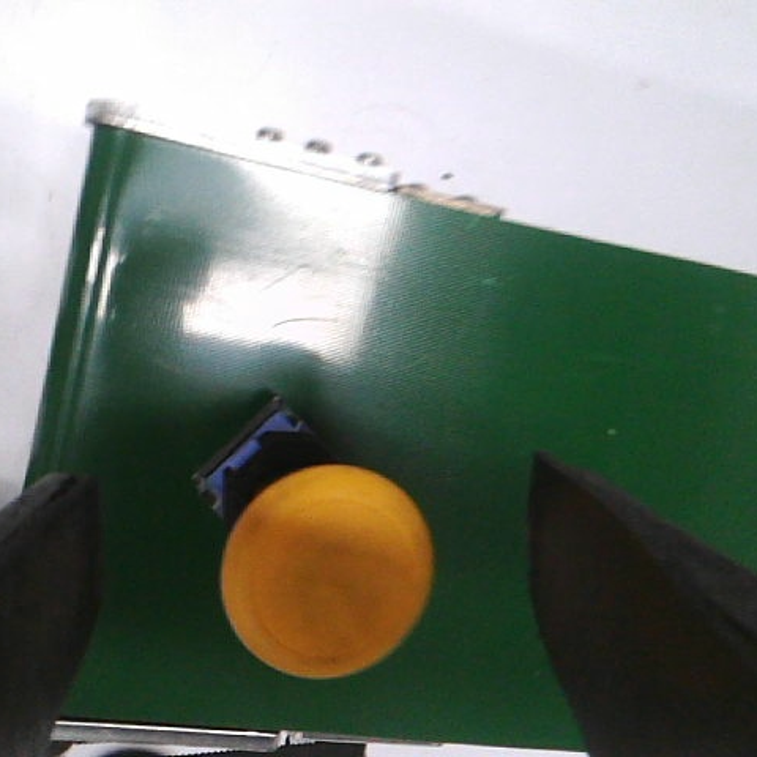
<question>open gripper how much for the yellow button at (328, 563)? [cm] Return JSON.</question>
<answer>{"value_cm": 3.9}</answer>
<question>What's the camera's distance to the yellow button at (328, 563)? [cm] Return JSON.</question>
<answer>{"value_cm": 13.8}</answer>
